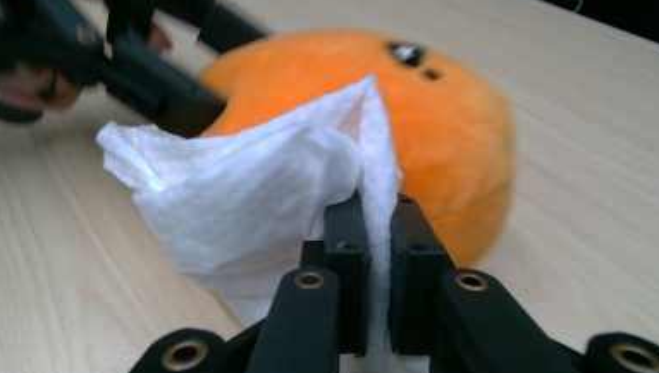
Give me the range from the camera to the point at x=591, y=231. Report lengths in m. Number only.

0.205

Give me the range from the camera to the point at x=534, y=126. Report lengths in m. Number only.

0.269

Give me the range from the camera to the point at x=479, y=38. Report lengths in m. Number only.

0.367

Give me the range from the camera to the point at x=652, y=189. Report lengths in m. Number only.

0.231

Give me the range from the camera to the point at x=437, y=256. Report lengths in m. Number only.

0.073

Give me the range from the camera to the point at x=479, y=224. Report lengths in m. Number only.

0.112

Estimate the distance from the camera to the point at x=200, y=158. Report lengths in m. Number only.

0.110

